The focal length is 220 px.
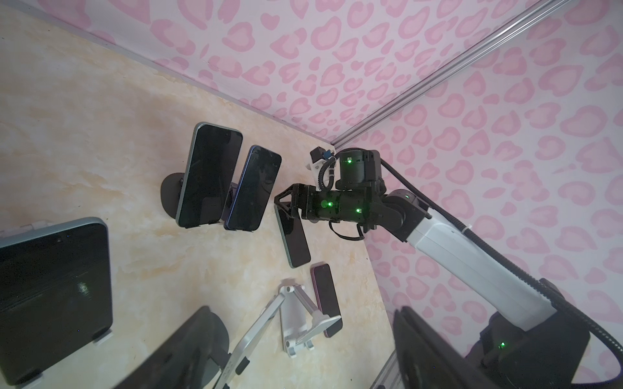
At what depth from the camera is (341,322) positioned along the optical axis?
1.765 ft

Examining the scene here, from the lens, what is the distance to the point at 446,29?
568mm

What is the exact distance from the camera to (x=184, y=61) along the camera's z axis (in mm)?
452

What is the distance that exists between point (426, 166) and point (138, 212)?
2.609 feet

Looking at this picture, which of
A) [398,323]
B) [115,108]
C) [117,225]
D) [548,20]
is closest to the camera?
[398,323]

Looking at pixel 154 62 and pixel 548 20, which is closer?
pixel 154 62

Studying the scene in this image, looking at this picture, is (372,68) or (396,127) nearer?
(372,68)

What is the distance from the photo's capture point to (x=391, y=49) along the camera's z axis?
0.581 m

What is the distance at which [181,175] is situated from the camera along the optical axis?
0.374m

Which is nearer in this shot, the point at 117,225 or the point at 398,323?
the point at 398,323

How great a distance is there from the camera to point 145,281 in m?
0.288

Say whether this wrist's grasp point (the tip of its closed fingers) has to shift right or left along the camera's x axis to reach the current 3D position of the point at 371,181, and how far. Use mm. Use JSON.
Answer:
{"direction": "right", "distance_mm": 117}

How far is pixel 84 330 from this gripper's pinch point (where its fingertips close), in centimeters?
25.3

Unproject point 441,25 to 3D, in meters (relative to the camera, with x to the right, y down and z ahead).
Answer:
(0.351, -0.403, 0.553)

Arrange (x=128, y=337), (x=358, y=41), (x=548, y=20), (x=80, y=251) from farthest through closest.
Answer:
(x=548, y=20), (x=358, y=41), (x=128, y=337), (x=80, y=251)

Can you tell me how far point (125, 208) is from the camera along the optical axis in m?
0.300

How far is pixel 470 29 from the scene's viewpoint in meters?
0.591

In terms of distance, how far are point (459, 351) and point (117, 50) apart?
3.571ft

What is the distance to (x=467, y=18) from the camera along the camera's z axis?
558 millimetres

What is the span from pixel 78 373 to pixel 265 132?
0.516 meters

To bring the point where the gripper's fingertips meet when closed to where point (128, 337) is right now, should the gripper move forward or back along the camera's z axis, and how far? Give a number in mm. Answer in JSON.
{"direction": "forward", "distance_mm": 163}

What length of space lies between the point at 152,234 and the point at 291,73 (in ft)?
1.514

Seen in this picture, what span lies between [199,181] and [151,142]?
0.134 metres

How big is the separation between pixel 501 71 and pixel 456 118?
0.487 feet

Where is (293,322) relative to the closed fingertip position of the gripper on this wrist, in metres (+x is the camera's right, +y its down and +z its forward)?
(-0.020, 0.190, 0.345)

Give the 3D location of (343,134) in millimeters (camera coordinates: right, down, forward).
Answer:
(166, -232, 898)

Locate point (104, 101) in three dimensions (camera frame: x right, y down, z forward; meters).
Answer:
(-0.300, -0.132, 0.328)
